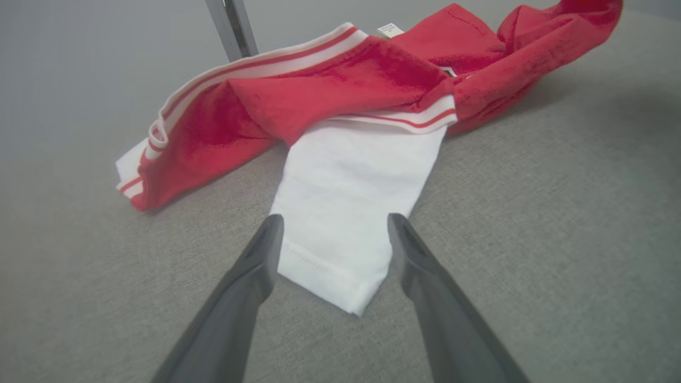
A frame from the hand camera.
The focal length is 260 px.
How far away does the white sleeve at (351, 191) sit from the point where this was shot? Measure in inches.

5.7 inches

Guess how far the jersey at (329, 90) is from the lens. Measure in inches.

6.4 inches

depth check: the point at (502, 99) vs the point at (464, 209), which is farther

the point at (502, 99)

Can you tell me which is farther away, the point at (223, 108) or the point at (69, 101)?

the point at (69, 101)

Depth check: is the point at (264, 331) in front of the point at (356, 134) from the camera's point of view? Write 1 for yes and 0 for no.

1

